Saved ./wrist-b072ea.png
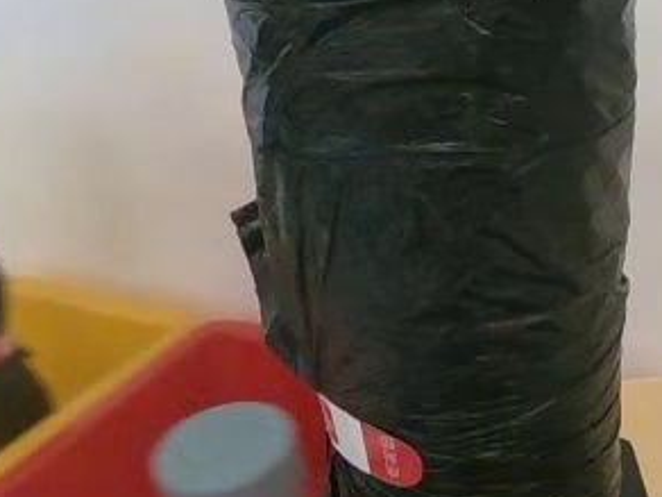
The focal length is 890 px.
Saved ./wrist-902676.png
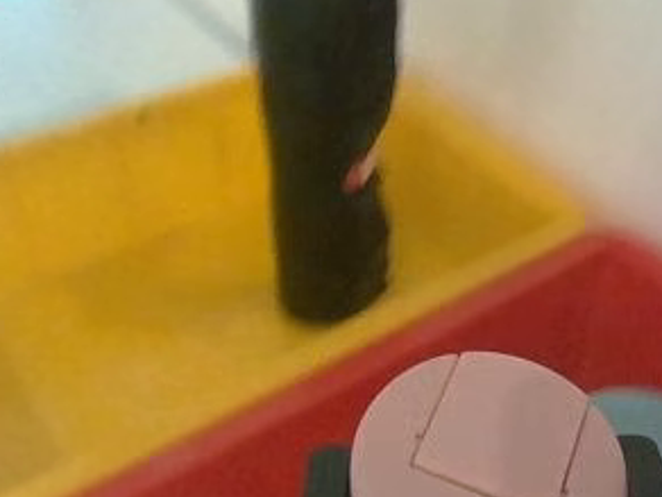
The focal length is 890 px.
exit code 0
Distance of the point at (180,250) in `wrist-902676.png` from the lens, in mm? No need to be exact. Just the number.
424
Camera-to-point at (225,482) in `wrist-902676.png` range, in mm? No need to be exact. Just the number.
262
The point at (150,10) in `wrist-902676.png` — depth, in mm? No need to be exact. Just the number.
531
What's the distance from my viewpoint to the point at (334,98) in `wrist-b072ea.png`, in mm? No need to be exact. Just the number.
105
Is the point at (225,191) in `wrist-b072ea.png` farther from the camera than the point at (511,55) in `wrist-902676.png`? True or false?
true
